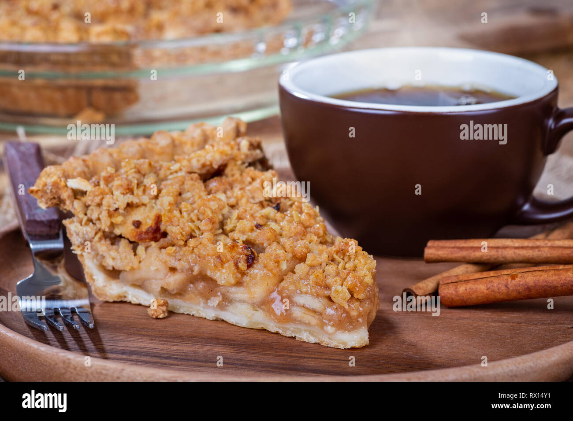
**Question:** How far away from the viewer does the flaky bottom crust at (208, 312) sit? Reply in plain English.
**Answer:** The picture puts the flaky bottom crust at (208, 312) at a depth of 355 mm.

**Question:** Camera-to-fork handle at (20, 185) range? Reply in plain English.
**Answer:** The camera is separated from the fork handle at (20, 185) by 391 mm.

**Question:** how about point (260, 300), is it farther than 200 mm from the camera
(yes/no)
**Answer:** Yes

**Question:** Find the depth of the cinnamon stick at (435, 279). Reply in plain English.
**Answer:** From the look of it, the cinnamon stick at (435, 279) is 371 mm from the camera.

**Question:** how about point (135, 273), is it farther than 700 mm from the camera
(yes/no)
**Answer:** No

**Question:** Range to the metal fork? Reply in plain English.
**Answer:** The camera sees the metal fork at a depth of 378 mm.

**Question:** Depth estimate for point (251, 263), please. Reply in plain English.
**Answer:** The distance between the lens and point (251, 263) is 345 mm.

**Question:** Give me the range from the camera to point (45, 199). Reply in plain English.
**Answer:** The z-distance from the camera to point (45, 199) is 360 mm.

